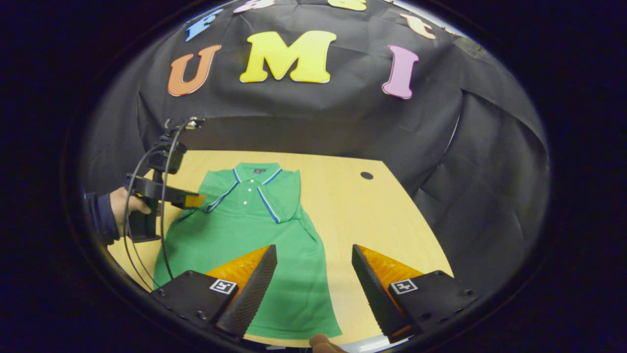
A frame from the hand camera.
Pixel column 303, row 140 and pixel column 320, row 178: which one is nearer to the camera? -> pixel column 320, row 178
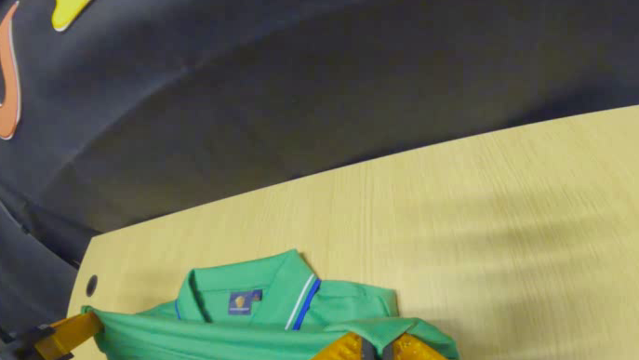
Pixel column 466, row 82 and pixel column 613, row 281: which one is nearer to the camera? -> pixel column 613, row 281
